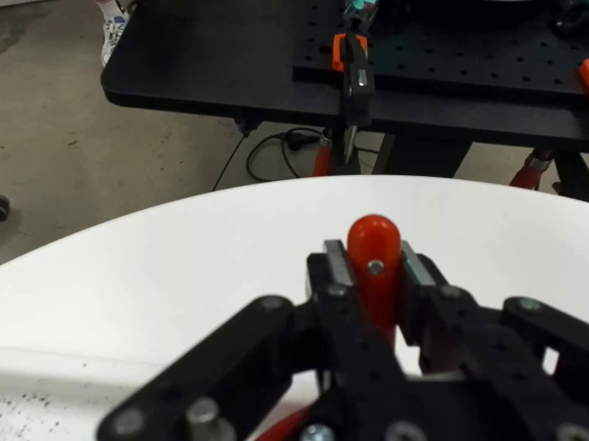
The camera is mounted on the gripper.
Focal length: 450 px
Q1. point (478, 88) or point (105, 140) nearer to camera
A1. point (478, 88)

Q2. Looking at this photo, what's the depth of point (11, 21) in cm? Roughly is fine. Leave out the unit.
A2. 157

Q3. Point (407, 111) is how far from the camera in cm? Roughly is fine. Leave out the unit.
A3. 36

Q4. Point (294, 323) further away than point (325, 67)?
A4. no

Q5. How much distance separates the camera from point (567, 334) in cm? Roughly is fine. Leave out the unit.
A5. 11

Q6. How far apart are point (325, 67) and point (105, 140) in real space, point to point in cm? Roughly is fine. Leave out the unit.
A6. 108

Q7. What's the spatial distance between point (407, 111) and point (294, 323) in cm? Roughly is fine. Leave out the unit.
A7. 28

